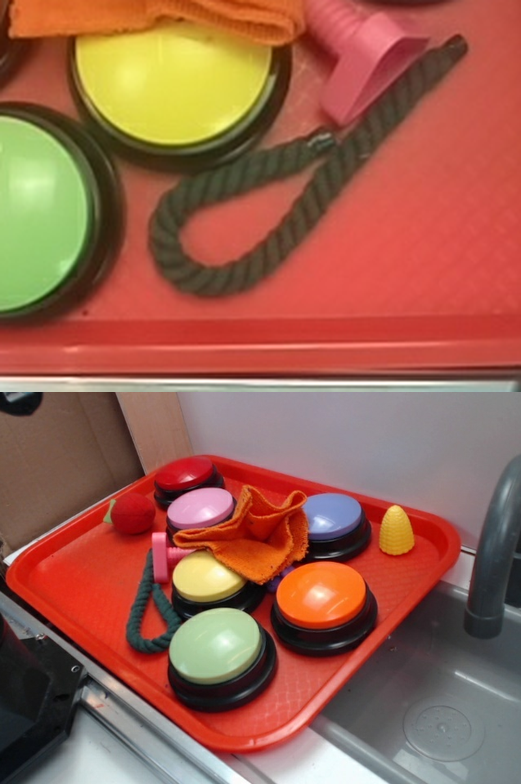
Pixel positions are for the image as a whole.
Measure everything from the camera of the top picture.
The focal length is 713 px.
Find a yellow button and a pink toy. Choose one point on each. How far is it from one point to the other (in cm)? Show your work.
Yellow button: pixel (177, 84), depth ~ 24.9 cm
Pink toy: pixel (360, 63), depth ~ 24.7 cm
Difference in the image plane ~ 6.4 cm
Depth difference = 24.9 - 24.7 = 0.2 cm
Total distance = sqrt(difference in the image plane**2 + depth difference**2) = sqrt(6.4**2 + 0.2**2) = 6.4 cm
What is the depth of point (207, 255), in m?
0.281
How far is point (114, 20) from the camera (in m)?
0.242
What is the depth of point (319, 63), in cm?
27.6
